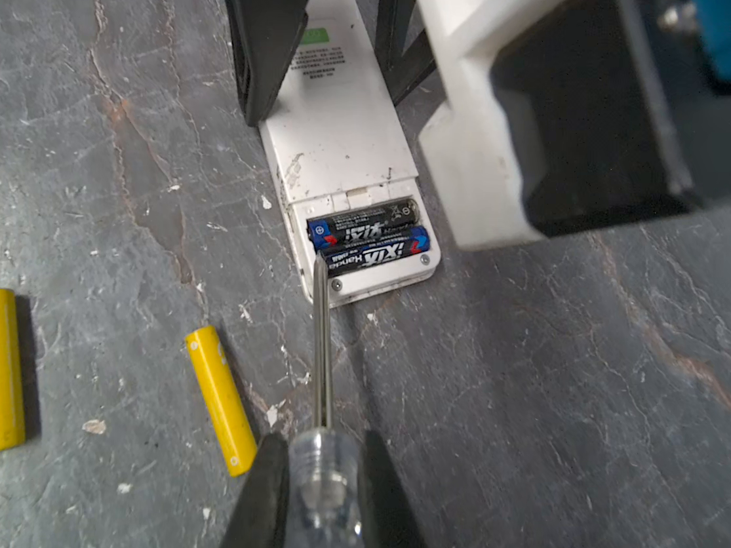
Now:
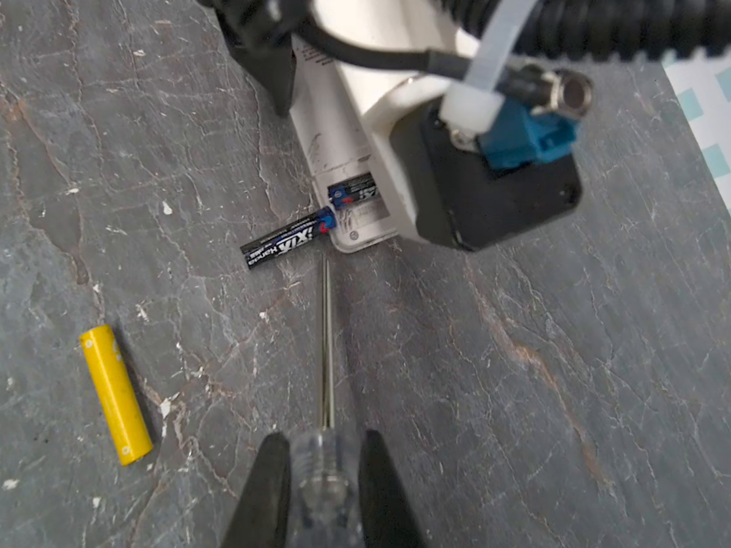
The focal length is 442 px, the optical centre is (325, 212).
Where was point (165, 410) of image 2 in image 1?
[272, 418]
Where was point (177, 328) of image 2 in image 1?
[281, 329]
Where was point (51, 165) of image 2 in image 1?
[153, 163]
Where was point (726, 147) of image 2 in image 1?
out of view
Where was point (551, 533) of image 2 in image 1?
out of view
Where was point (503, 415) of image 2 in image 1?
[665, 442]
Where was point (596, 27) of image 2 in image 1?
moved
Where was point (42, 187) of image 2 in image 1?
[146, 185]
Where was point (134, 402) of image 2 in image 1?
[240, 409]
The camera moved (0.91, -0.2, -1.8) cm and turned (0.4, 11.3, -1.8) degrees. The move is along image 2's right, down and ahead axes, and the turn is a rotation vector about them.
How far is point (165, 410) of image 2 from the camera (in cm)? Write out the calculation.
In image 1: (272, 418)
Lens distortion: small, but non-square pixels can throw off triangulation
Estimated depth ≈ 16.0 cm
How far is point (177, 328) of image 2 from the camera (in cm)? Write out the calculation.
In image 1: (281, 329)
Lens distortion: small, but non-square pixels can throw off triangulation
Estimated depth ≈ 17.0 cm
